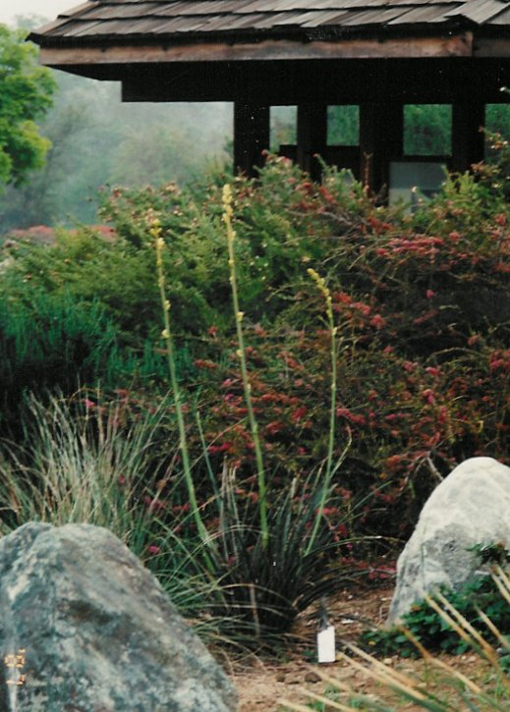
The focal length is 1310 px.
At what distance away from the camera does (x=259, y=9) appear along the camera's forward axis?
32.6ft

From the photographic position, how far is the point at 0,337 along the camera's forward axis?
7301mm

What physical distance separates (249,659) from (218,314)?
331 centimetres

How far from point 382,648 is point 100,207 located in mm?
5759

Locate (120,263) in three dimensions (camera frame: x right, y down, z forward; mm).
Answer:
(-885, -607, 8617)

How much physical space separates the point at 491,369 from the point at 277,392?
1.09 metres

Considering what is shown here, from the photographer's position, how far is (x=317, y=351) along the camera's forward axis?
6.70 metres

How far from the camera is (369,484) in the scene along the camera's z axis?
255 inches

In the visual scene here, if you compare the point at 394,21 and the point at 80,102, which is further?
the point at 80,102

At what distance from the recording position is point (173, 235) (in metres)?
9.13

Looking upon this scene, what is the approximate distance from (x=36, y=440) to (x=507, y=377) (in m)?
2.29

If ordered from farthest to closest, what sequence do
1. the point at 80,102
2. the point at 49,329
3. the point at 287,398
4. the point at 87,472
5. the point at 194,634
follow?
the point at 80,102, the point at 49,329, the point at 287,398, the point at 87,472, the point at 194,634

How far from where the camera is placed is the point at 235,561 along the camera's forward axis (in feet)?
17.4

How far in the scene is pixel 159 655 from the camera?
3.79 metres

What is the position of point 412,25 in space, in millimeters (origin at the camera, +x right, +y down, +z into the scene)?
(1056, -2224, 8805)

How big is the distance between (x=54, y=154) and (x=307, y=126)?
53.2 m

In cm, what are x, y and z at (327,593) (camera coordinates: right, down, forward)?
(31, 100, 550)

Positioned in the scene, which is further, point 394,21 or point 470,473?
point 394,21

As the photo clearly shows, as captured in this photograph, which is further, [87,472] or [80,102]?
[80,102]

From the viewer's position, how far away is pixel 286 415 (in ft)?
21.3

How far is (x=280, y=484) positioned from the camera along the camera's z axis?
6.54 meters

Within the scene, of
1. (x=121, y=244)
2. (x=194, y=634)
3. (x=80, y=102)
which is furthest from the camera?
(x=80, y=102)

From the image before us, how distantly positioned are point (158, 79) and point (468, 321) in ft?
18.5
